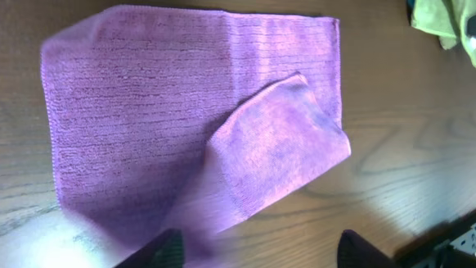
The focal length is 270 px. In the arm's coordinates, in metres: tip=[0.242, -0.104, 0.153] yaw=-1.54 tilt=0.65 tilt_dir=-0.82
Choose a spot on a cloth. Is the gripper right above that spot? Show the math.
Cloth: pixel (169, 162)
Going straight down, the gripper lands at: (166, 177)
Gap right in the picture ≈ 0.003 m
Gap up in the picture ≈ 0.014 m
Picture right, in the arm's axes = (cos(yaw), sin(yaw)) = (cos(-1.54), sin(-1.54)) = (0.031, -1.000)
Picture up, in the arm's axes = (-sin(yaw), cos(yaw)) = (1.000, 0.031)
Move = gap right · picture right + gap up · picture up = 0.003 · (0.031, -1.000) + 0.014 · (1.000, 0.031) = (0.014, -0.003) m
New position = tip + move = (0.242, -0.104) + (0.014, -0.003) = (0.256, -0.107) m
Distance to move = √(0.014² + (-0.003)²) = 0.014 m
Lined up (within 0.02 m)? 0.014 < 0.02, so yes
